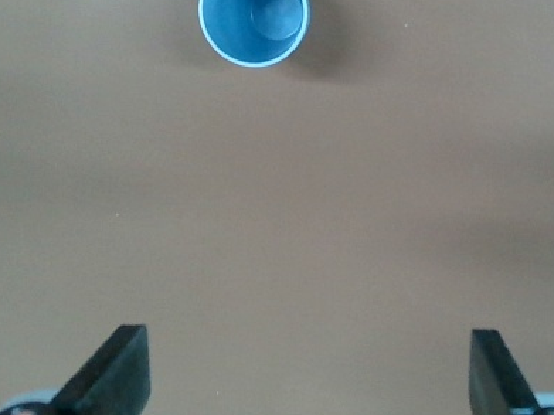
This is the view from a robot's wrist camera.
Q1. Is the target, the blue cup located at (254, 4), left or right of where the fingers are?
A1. That's left.

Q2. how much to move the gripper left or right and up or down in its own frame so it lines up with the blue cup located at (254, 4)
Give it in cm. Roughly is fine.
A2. The gripper should go 7 cm left and 14 cm up.

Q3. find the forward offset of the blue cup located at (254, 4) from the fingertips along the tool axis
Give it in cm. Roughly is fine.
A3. About 35 cm along the axis.

